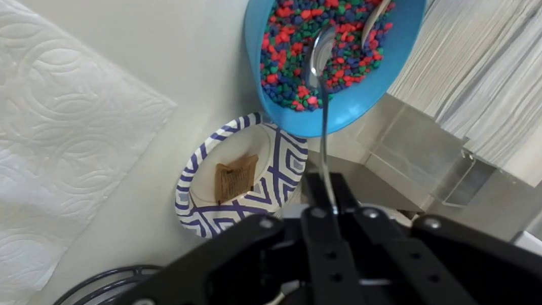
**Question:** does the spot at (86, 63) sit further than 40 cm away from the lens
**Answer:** No

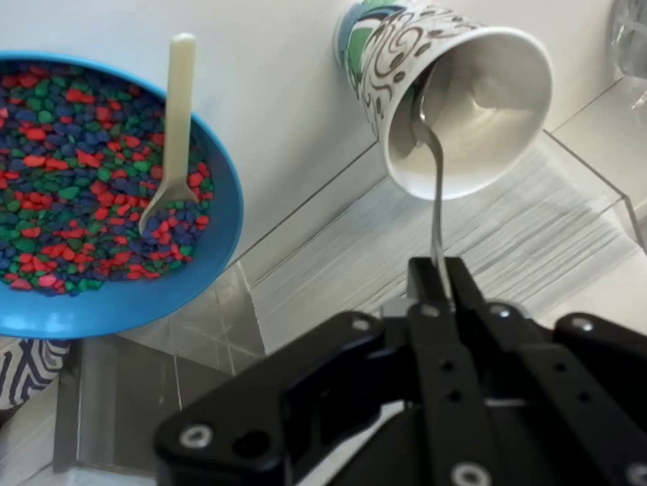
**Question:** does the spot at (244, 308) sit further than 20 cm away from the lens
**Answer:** Yes

